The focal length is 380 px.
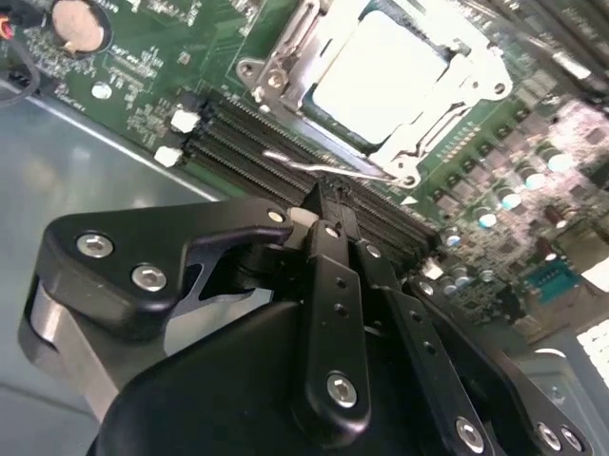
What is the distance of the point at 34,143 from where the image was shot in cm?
17.9

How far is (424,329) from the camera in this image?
0.09m

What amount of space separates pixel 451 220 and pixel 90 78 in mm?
191

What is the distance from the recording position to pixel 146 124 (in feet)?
0.60

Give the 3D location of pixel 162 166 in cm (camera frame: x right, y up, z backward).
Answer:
(-7.0, 3.0, -18.8)

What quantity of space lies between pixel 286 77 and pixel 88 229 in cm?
11.2

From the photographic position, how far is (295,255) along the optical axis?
11.2cm

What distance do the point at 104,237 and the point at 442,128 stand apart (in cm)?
14.7

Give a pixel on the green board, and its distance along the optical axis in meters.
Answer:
(144, 77), 0.169 meters

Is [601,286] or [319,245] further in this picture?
[601,286]

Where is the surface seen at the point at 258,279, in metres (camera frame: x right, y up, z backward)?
(-0.013, -0.015, -0.109)

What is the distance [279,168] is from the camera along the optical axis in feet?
0.62

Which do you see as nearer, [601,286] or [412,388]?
[412,388]

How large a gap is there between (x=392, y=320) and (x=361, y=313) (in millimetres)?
11

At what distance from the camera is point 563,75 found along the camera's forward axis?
6.14 inches

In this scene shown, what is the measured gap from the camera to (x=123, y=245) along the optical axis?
0.244 ft

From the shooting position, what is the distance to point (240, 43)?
15.8cm

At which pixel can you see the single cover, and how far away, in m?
(286, 66), 0.157 m

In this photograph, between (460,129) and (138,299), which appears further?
(460,129)
